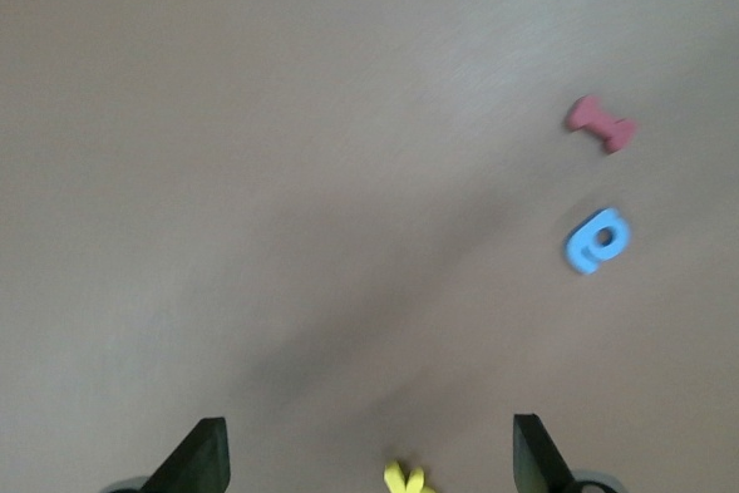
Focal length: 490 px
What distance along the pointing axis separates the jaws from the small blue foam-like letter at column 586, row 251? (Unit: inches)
4.0
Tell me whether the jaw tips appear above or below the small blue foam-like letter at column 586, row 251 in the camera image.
below
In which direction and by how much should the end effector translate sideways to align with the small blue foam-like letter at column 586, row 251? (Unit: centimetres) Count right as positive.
10.9
